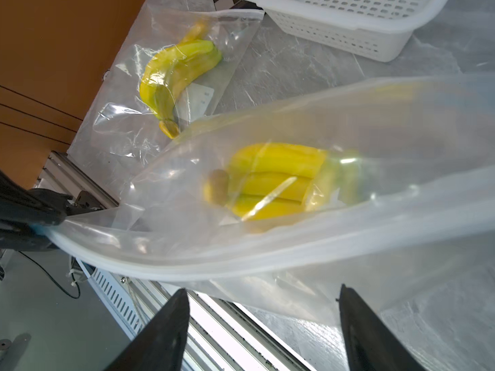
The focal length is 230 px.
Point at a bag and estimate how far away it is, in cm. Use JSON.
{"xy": [160, 60], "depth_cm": 37.5}
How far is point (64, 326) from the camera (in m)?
0.44
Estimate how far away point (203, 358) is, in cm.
32.2
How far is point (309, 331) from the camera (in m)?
0.28
